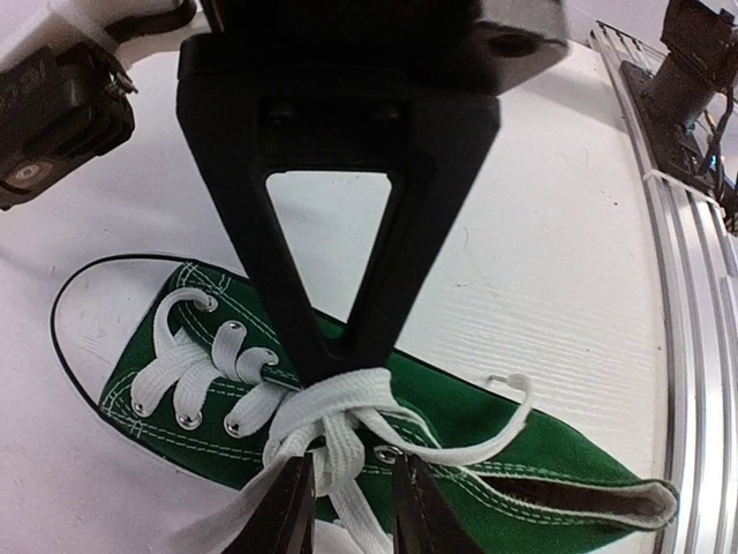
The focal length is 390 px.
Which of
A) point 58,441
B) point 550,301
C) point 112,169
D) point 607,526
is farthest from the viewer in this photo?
point 112,169

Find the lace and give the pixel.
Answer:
[346,398]

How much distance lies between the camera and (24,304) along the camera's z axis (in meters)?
0.17

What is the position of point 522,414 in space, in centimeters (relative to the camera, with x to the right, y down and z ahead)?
(6.1, 5.4, 13.1)

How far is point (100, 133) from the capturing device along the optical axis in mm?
79

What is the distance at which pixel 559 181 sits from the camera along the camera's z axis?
252 mm

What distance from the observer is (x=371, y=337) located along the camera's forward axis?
90 millimetres

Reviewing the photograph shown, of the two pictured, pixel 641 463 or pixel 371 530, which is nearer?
pixel 371 530

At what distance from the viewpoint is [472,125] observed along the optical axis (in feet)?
0.23

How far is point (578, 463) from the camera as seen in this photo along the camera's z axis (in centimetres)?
11.1

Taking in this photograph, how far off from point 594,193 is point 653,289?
0.08 m

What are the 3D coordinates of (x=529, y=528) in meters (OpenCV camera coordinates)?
(0.054, 0.082, 0.098)

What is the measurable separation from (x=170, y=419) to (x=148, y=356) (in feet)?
0.08

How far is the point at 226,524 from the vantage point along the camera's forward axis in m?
0.13

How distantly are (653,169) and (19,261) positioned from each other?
0.48 m

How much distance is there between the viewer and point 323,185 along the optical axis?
0.23 meters

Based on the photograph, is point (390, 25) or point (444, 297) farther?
point (444, 297)

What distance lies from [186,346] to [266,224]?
0.246ft
